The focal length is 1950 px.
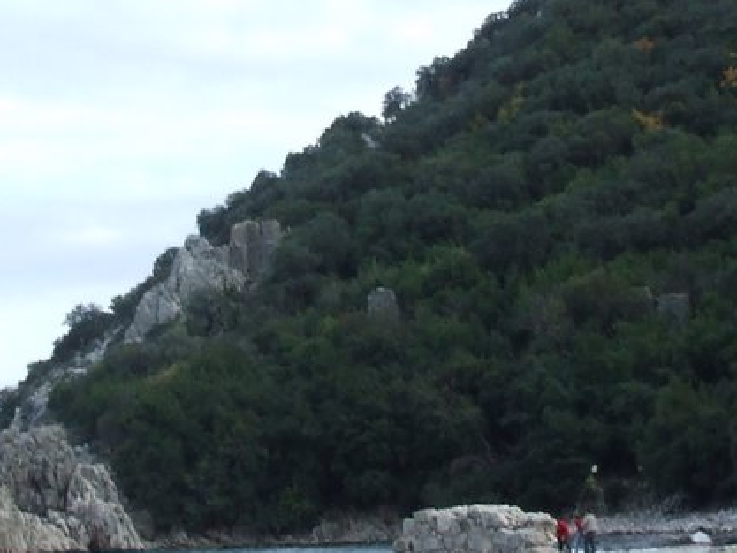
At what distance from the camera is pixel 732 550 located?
5640 centimetres

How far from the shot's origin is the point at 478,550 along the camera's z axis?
51379mm

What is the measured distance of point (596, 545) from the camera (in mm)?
67475

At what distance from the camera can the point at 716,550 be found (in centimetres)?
6057
